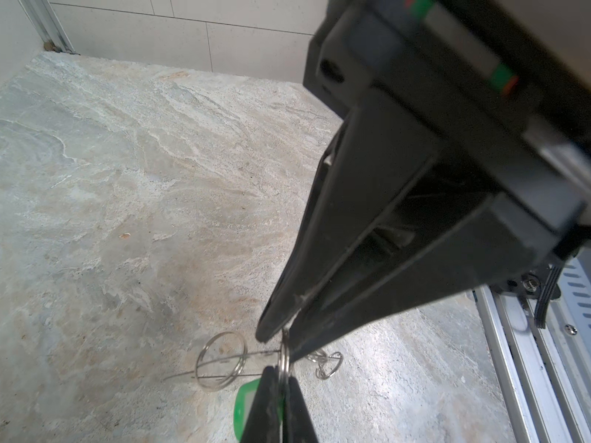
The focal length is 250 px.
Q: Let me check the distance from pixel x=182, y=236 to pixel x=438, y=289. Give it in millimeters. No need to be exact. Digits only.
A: 275
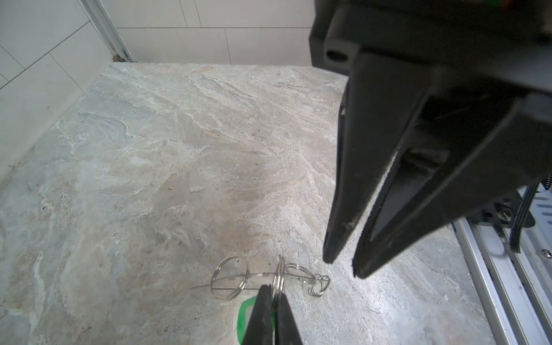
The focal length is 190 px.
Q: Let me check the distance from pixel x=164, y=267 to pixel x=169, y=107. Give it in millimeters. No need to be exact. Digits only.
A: 308
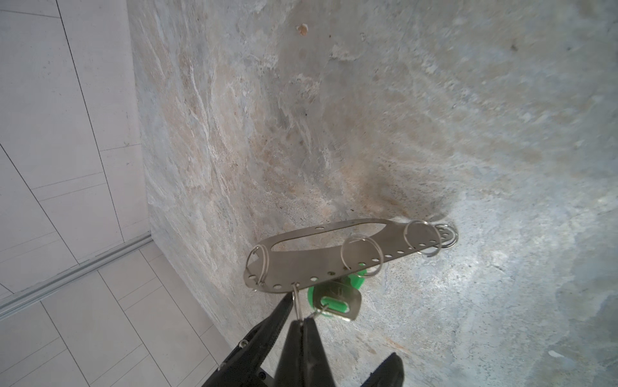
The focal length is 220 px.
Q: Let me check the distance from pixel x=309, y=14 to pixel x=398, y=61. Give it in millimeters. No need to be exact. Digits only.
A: 81
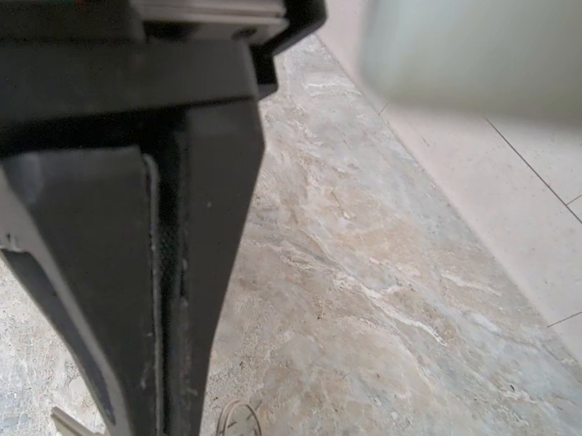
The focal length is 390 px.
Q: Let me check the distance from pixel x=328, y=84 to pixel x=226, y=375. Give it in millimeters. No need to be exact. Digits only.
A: 432
